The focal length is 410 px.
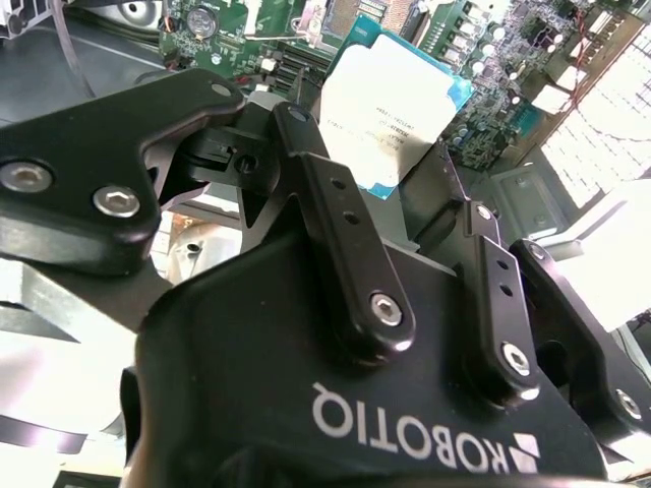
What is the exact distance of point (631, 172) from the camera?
246mm

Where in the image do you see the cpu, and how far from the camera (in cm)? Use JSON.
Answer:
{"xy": [392, 102], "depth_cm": 14.0}

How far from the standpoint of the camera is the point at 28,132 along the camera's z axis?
0.062m

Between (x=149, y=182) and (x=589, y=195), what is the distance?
28.8 cm

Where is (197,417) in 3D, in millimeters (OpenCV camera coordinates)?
(-14, 20, 45)

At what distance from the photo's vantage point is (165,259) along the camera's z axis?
1.655 ft

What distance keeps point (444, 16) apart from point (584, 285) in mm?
217

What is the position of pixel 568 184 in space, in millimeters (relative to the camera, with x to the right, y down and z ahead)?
(174, -42, 287)

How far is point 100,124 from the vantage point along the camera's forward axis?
69mm

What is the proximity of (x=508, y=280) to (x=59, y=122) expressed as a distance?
8.9cm

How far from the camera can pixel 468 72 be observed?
12.46 inches

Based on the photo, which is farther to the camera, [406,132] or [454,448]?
[406,132]

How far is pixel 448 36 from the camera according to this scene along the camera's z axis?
0.298 metres

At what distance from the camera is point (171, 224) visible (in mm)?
467

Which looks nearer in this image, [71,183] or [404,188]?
[71,183]

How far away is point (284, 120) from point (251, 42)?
0.247 meters

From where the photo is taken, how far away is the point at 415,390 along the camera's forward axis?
0.199 feet

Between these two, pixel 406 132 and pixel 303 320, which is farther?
pixel 406 132
